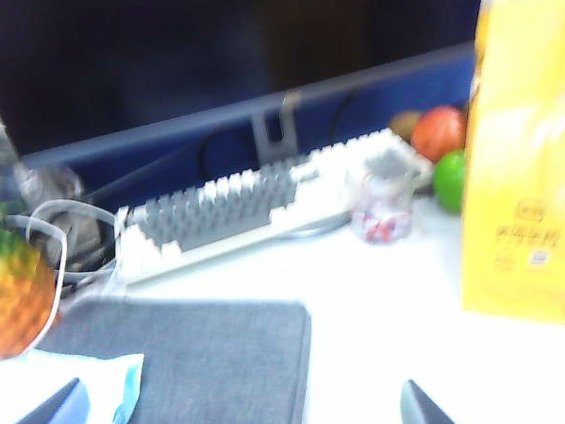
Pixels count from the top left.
Input: Tell me how far into the scene the grey mat at pixel (191, 363) sits, measured from the camera. Report lengths in cm. Roughly is fine. Return JSON.
Output: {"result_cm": 38}
Input: Depth estimate for point (562, 303), please. Report lengths in cm. Roughly is fine. Return JSON.
Output: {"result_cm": 37}
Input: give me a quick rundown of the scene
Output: A white desk with several items on it, seen blurry and overexposed, with two gripper tips at the bottom edge. A white and grey keyboard sits at the back below a dark screen, with a dark grey mat in front of it. There's also a small clear jar, some round fruit-like items, a tall yellow package on the right, and a white cable on the left.
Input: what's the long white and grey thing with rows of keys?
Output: It's a computer keyboard.
Input: Camera-to-point (257, 38) range? Report lengths in cm. Roughly is fine. Return JSON.
Output: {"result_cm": 48}
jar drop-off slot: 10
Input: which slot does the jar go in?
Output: The jar goes in slot 10.
Input: Estimate the extra distance from the camera to point (125, 151) compared with point (6, 139). Report lengths in cm. Roughly is fine. Return JSON.
Output: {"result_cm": 13}
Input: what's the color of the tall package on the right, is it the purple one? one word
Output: Yellow
